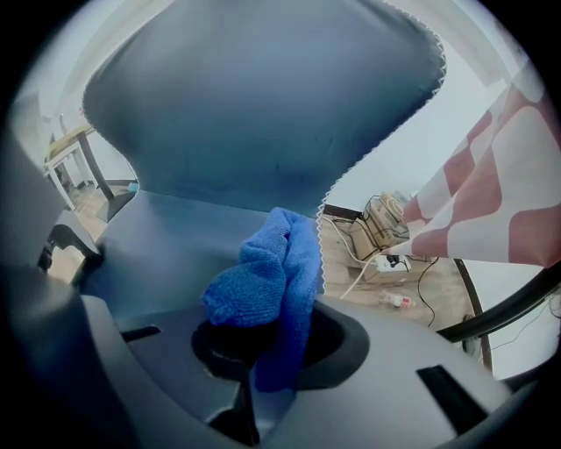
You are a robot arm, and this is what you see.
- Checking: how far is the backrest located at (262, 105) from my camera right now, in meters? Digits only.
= 0.10
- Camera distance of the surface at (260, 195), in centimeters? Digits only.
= 18
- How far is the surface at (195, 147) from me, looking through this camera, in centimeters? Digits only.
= 14
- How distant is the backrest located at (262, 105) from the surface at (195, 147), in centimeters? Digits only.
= 10
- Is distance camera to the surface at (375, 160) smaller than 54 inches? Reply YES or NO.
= YES
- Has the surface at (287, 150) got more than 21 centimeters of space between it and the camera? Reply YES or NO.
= NO
